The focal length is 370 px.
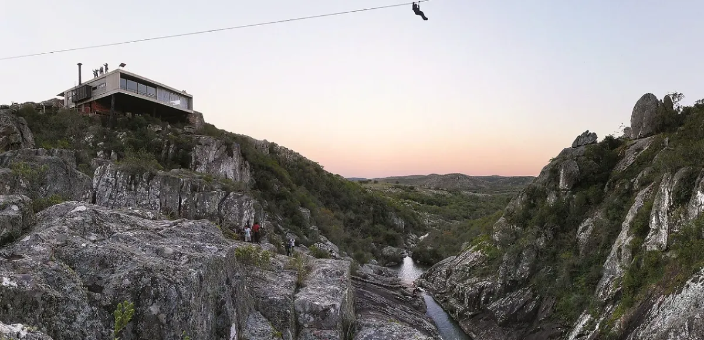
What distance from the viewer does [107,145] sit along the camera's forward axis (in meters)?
32.4

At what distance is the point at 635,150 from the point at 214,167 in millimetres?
33871

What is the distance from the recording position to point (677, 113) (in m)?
22.7

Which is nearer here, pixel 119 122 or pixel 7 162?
pixel 7 162

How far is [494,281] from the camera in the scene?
90.6ft

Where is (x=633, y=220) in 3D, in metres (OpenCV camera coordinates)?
(13.57, 2.41, 17.78)

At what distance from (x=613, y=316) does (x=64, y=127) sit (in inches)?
1643

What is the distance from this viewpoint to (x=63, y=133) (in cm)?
3231

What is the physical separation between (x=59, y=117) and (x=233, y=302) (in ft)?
116

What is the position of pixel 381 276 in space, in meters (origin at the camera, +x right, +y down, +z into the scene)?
(2.87, 10.54, 36.56)

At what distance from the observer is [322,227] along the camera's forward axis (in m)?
44.4

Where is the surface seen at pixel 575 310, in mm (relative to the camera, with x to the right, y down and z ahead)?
(11290, 7136, 18688)

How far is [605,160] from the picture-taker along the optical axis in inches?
996

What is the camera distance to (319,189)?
6034 centimetres

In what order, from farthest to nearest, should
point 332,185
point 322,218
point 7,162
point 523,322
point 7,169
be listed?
1. point 332,185
2. point 322,218
3. point 523,322
4. point 7,162
5. point 7,169

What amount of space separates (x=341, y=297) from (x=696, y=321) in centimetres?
1014

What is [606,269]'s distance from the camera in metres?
18.1

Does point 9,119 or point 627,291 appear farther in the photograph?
point 9,119

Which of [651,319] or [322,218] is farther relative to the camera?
[322,218]

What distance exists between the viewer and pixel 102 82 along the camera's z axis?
123ft

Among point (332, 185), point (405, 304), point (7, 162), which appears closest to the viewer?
point (7, 162)

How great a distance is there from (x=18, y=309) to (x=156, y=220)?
589 cm

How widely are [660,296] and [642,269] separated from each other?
2.61m
